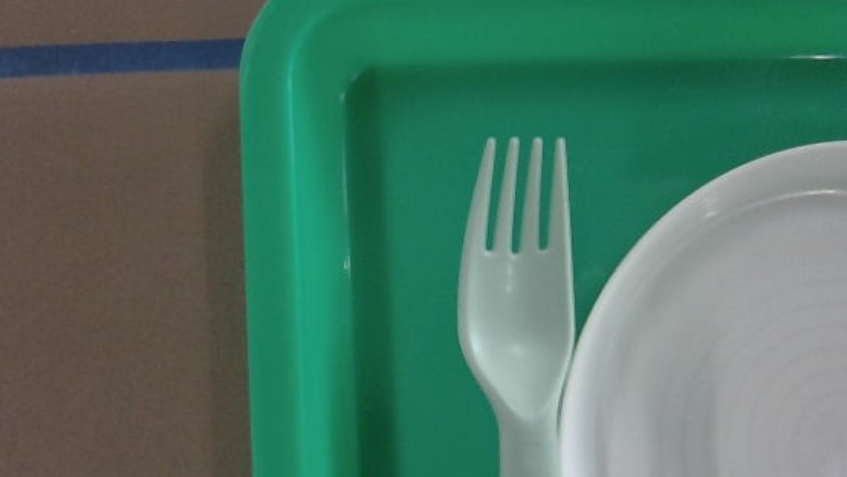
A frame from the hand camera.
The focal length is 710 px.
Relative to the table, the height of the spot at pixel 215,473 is 0.0 cm.
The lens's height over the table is 22.8 cm.
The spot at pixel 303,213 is 2.6 cm above the table.
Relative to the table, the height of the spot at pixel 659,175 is 0.0 cm.
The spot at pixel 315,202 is 1.8 cm above the table.
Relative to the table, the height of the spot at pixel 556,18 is 2.4 cm.
